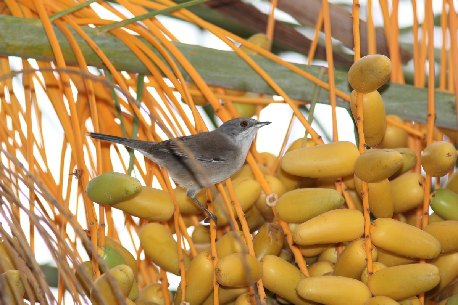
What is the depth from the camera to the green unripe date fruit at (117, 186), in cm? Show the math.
Opposite edges: (87, 196), (137, 179)
Physical size across the view: about 3.3 cm
Apparent size = sqrt((137 - 87)^2 + (196 - 179)^2) = 53 px
Focal length: about 5710 px
Distance from the camera = focal length * physical size / apparent size = 5710 * 3.3 / 53 = 355.5 cm
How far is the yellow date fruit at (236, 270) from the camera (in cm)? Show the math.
Opposite edges: (215, 270), (262, 270)
Physical size across the view: about 2.9 cm
Apparent size = 262 - 215 = 47 px
Distance from the camera = focal length * physical size / apparent size = 5710 * 2.9 / 47 = 352.3 cm
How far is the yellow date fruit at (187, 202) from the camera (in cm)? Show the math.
Opposite edges: (175, 199), (206, 199)
Physical size across the view: about 2.0 cm
Apparent size = 206 - 175 = 31 px
Distance from the camera = focal length * physical size / apparent size = 5710 * 2.0 / 31 = 368.4 cm
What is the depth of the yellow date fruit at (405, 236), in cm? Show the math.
Opposite edges: (370, 228), (440, 252)
Physical size across the view: about 4.6 cm
Apparent size = sqrt((440 - 370)^2 + (252 - 228)^2) = 74 px
Distance from the camera = focal length * physical size / apparent size = 5710 * 4.6 / 74 = 354.9 cm
